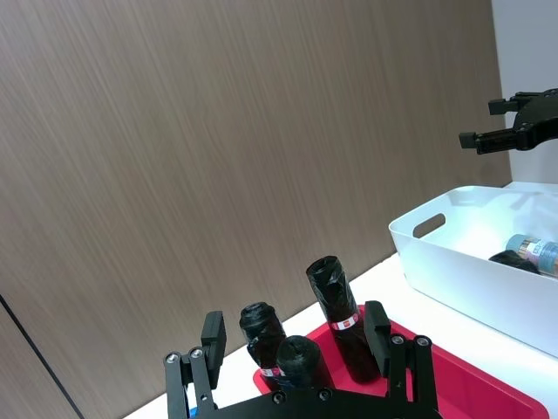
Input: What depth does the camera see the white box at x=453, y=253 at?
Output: Roughly 444 mm
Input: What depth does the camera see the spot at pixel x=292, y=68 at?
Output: Roughly 556 mm
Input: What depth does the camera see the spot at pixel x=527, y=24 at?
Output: Roughly 671 mm
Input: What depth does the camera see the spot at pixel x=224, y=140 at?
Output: Roughly 525 mm
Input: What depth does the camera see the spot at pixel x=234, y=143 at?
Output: Roughly 533 mm
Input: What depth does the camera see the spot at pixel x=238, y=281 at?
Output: Roughly 565 mm
